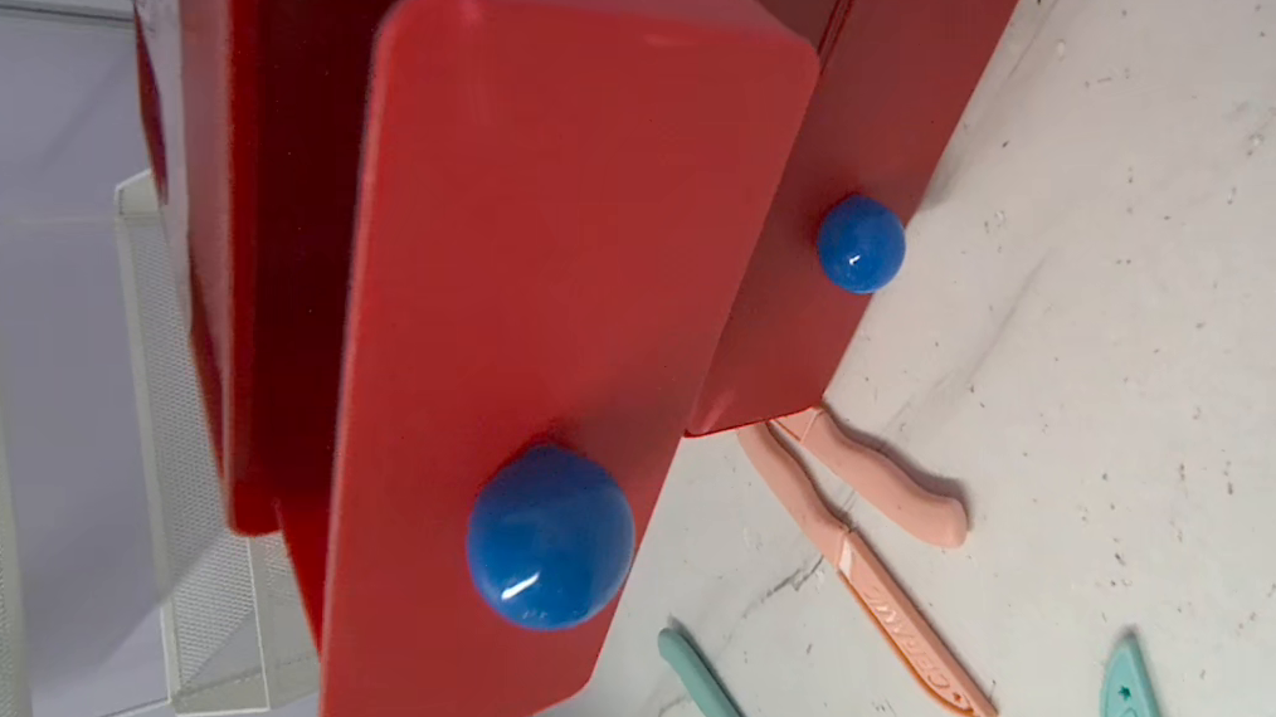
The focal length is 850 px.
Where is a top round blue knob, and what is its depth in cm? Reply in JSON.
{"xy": [548, 526], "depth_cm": 14.9}
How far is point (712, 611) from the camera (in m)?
0.46
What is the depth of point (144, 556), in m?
0.59
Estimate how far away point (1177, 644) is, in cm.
25.7
